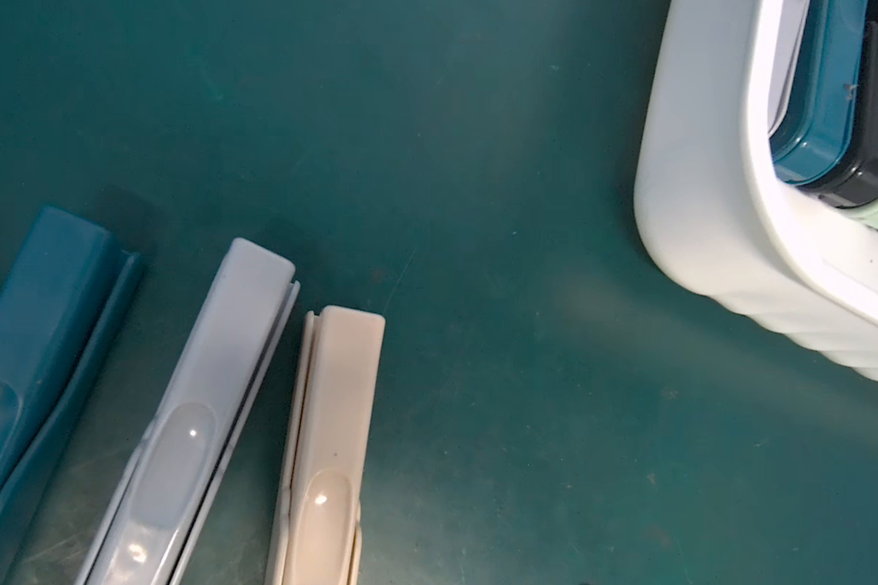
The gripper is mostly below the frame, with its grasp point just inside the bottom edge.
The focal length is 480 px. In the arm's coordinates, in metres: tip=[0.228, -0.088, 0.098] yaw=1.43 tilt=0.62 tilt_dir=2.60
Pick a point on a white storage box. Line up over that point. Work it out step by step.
White storage box: pixel (809, 278)
Going straight down, the gripper lands at: (332, 506)
Offset right in the picture ≈ 0.144 m
Offset up in the picture ≈ 0.064 m
Picture right, in the arm's axes = (cos(yaw), sin(yaw)) = (cos(1.43), sin(1.43)) = (0.140, 0.990)
Picture up, in the arm's axes = (-sin(yaw), cos(yaw)) = (-0.990, 0.140)
Move = offset right * picture right + offset up * picture up = 0.144 * (0.140, 0.990) + 0.064 * (-0.990, 0.140) = (-0.043, 0.152) m
New position = tip + move = (0.228, -0.088) + (-0.043, 0.152) = (0.185, 0.064) m
Distance to move = sqrt((-0.043)^2 + 0.152^2) = 0.158 m
Lined up already (within 0.02 m)? 0.158 >= 0.02, so no
